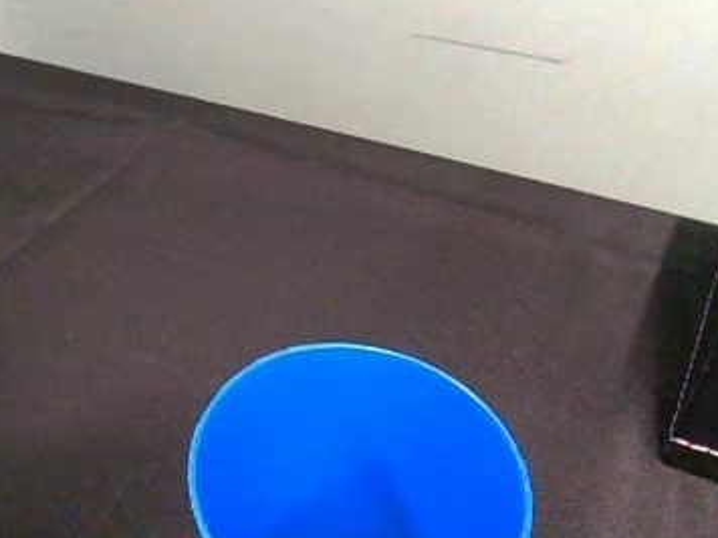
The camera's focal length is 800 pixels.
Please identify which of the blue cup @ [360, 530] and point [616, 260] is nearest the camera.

the blue cup @ [360, 530]

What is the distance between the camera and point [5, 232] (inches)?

approximately 13.2 inches

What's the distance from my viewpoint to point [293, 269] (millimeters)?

approximately 323 millimeters

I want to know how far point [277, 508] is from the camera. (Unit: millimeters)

approximately 171 millimeters

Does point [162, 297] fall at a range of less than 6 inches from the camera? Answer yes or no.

no

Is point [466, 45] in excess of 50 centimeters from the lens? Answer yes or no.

yes

